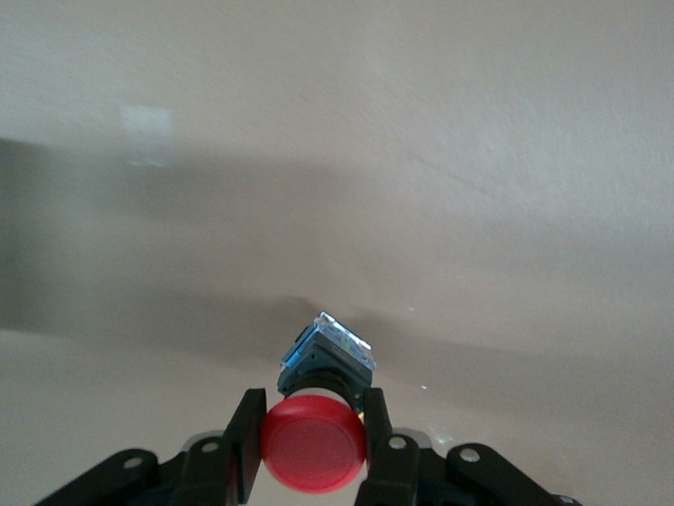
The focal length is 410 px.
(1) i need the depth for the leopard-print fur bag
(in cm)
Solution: No leopard-print fur bag in view, so I can't say.
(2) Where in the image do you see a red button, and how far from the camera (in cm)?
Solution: (314, 443), 13.6 cm
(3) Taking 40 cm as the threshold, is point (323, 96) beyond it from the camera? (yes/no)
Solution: No
